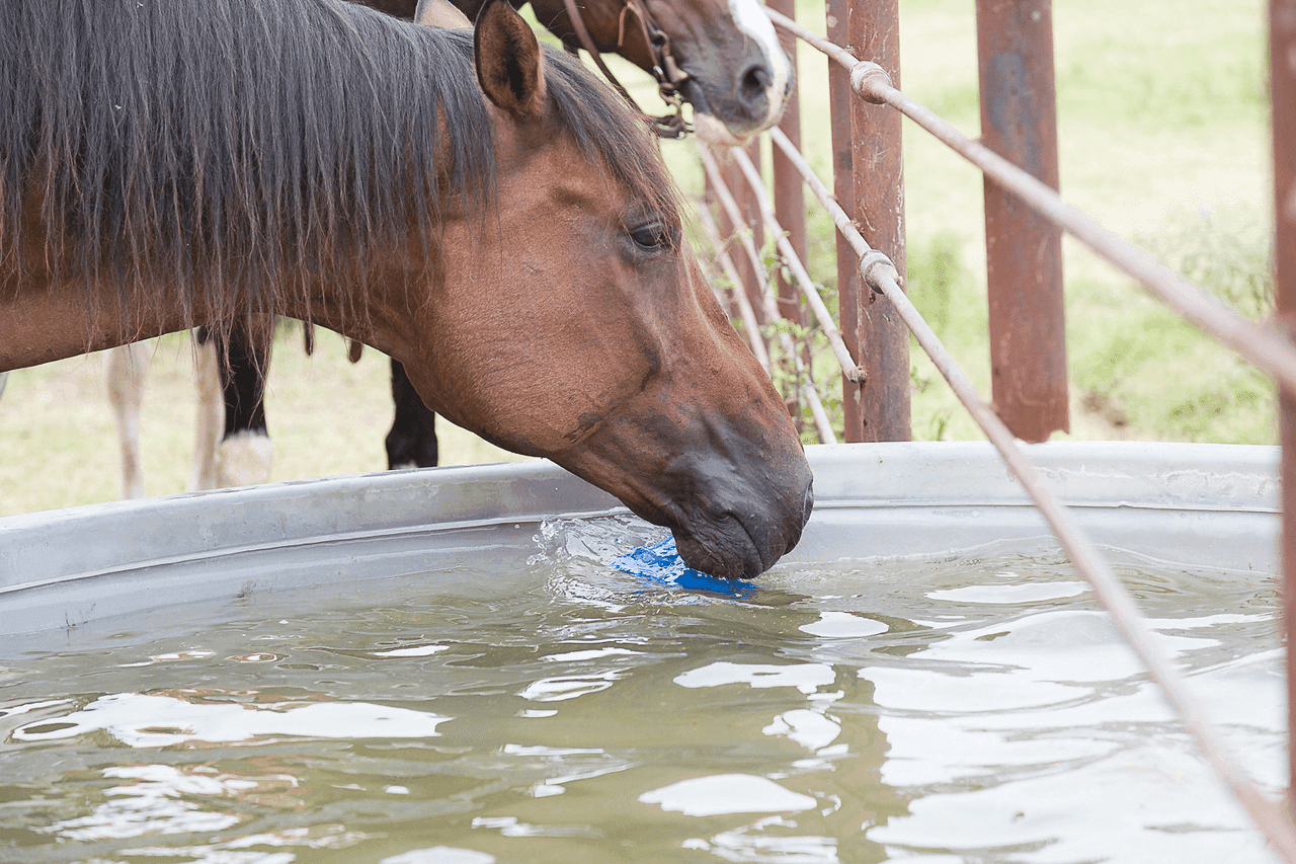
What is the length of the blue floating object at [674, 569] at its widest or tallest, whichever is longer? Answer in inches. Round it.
Somewhere around 6 in.
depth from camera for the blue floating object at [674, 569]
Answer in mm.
About 1904 mm.
